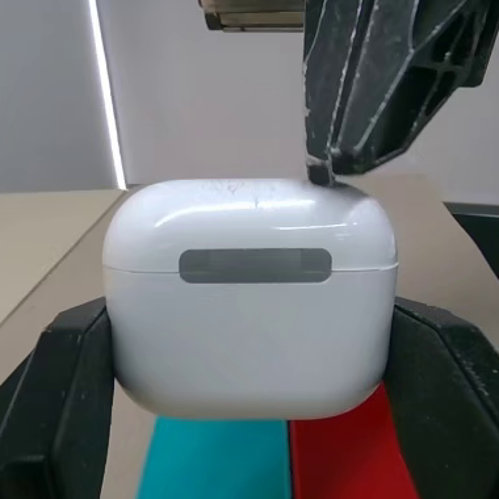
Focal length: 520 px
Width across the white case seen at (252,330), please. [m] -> about 0.047 m
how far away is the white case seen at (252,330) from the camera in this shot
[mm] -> about 85 mm
